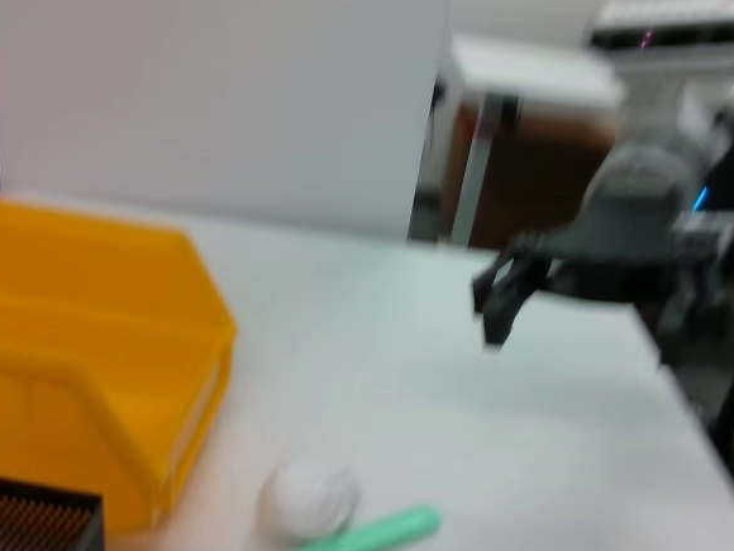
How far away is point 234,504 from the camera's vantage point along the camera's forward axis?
428 mm

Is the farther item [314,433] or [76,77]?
[76,77]

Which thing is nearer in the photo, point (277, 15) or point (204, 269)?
point (204, 269)

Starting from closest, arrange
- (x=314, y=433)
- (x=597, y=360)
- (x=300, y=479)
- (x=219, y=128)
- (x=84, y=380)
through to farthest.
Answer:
(x=84, y=380), (x=300, y=479), (x=314, y=433), (x=597, y=360), (x=219, y=128)

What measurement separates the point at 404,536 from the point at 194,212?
0.46m

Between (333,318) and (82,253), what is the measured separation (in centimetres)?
22.7

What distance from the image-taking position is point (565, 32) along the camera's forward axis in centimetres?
252.2

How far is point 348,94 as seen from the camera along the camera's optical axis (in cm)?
73.2

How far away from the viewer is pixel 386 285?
0.69 m

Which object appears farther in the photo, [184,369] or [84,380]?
[184,369]

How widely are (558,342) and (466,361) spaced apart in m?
0.10

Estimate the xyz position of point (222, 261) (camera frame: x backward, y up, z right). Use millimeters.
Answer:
(-683, 12, -129)

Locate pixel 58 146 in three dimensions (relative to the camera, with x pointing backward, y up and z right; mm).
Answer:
(-749, 124, -297)

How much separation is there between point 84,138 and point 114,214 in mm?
77

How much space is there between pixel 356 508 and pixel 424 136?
1.375ft

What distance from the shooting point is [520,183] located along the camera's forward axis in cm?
246.2

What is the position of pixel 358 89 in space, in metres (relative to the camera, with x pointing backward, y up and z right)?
(-0.730, 0.176, -0.008)

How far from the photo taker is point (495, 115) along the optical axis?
2214 mm

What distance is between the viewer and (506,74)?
2026 mm

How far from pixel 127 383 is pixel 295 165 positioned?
34.7 cm

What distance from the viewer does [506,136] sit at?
93.94 inches

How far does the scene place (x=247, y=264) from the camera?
2.257 feet

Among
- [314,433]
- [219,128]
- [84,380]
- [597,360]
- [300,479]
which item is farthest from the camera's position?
[219,128]
